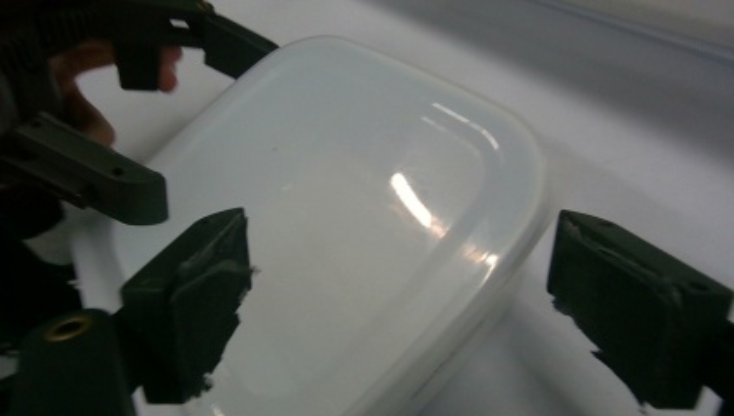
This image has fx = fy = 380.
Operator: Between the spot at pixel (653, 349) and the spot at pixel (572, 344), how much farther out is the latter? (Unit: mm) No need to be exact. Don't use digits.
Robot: sixty-three millimetres
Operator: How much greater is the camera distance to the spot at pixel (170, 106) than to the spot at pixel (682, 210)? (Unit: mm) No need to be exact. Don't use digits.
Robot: one hundred forty-three millimetres
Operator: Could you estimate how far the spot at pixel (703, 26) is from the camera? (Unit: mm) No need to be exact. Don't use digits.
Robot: one hundred fifty-two millimetres
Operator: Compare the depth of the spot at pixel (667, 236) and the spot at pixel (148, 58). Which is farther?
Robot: the spot at pixel (148, 58)
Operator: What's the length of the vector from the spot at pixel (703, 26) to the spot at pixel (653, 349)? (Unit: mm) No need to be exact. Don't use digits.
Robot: one hundred fifty-eight millimetres
